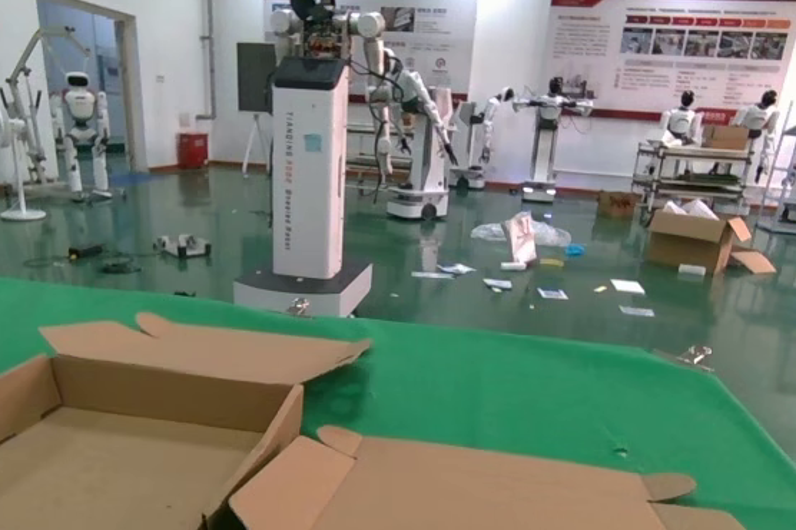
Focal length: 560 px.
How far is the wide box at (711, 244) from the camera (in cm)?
420.5
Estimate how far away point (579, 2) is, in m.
6.093
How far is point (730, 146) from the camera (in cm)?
568.1
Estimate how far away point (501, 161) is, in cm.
662.5
